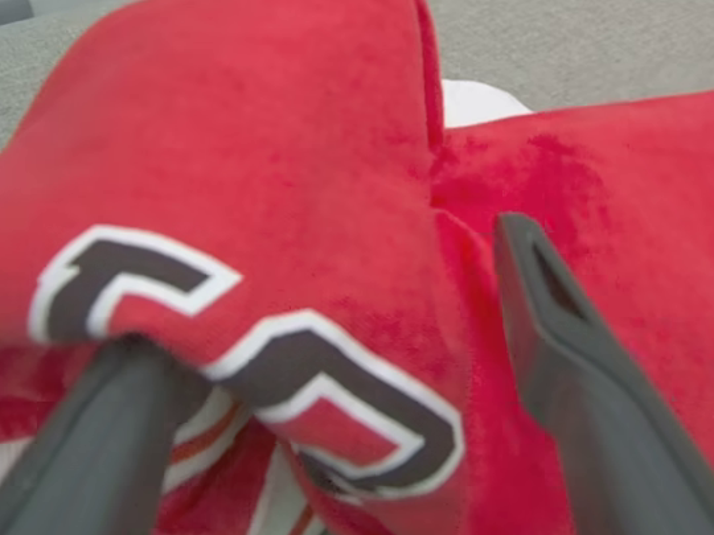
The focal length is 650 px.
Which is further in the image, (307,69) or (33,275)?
(307,69)

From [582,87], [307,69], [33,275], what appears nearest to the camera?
[33,275]

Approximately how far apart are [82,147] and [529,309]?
6.5 centimetres

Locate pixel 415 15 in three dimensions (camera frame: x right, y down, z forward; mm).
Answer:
(11, -48, 119)

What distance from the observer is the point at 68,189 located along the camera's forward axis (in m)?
0.082

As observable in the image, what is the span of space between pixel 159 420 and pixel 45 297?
0.019 meters

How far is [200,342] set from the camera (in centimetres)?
7.5

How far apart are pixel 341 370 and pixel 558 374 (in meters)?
0.027

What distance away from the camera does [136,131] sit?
8.9cm

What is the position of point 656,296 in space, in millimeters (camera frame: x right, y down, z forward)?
(60, 6, 129)

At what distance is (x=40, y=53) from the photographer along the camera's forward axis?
0.849 feet

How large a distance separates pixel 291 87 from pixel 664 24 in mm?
258

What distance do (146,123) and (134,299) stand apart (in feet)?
0.096

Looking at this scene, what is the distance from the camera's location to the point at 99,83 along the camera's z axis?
0.101 meters

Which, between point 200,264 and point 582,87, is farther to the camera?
point 582,87

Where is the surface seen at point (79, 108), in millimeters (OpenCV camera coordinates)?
(-43, -25, 99)

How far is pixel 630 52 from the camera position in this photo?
0.268 metres

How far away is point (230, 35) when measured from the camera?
0.103 meters

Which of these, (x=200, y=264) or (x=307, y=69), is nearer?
(x=200, y=264)

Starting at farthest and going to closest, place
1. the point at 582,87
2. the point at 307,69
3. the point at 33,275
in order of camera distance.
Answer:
the point at 582,87 → the point at 307,69 → the point at 33,275

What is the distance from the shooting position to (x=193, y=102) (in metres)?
0.093

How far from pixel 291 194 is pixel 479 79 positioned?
0.177 m

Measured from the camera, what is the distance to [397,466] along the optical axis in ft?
0.309
